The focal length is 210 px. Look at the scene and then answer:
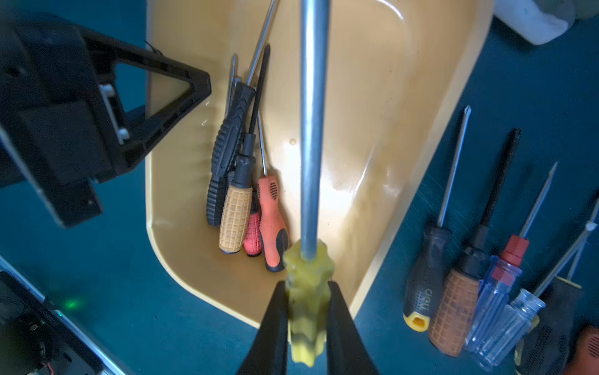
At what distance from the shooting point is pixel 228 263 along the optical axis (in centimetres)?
18.7

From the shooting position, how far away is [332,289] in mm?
82

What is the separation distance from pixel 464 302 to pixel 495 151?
0.118m

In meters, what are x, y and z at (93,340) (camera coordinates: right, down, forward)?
(-0.271, 0.196, 0.279)

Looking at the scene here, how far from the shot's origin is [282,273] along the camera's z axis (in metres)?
0.191

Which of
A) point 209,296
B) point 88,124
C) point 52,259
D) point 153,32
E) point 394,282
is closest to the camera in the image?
point 88,124

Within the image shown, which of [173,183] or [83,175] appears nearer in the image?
[83,175]

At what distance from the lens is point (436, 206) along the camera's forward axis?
185 mm

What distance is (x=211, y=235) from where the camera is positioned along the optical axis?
0.644ft

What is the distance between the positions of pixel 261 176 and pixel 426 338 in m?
0.210

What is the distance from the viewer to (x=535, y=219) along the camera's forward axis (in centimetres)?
17.2

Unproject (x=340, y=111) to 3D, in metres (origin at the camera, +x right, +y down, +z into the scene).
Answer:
(0.035, -0.055, 0.172)

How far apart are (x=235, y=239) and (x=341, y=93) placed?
0.467 feet

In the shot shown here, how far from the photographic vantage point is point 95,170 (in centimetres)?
9.3

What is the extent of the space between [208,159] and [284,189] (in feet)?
0.240

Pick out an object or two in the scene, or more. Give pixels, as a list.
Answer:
- screwdriver (313, 146)

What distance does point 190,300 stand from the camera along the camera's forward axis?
9.67 inches

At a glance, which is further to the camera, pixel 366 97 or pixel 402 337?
pixel 402 337
